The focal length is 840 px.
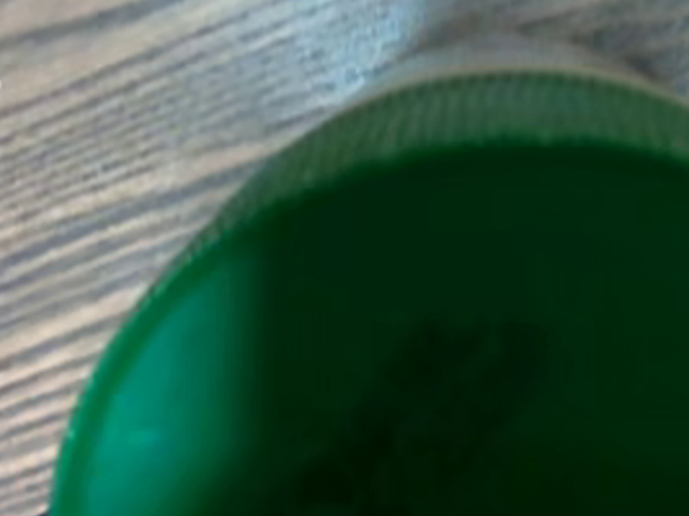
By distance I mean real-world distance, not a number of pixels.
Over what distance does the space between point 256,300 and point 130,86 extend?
0.280ft

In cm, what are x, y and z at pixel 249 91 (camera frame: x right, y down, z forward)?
(-1.4, -2.6, 13.6)

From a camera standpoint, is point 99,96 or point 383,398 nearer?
point 383,398

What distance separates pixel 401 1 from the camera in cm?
12.7

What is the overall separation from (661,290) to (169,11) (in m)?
0.099

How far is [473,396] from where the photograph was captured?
6.2 cm

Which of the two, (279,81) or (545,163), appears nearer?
(545,163)

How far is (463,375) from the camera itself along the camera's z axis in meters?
0.062

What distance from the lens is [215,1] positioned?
13.2cm

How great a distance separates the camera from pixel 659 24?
12.1 centimetres

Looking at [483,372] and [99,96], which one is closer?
[483,372]

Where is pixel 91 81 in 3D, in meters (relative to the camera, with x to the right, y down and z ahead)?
(-0.039, -0.028, 0.139)

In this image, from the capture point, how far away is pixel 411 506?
6.5 centimetres

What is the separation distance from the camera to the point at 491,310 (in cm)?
6.0

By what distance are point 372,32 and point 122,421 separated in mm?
80

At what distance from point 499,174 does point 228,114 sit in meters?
0.086

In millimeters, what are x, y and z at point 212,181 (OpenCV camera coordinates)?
(-20, -12, 141)

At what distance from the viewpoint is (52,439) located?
161 mm

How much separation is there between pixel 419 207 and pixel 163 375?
2.3 centimetres

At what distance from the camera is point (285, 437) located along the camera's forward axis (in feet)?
0.214
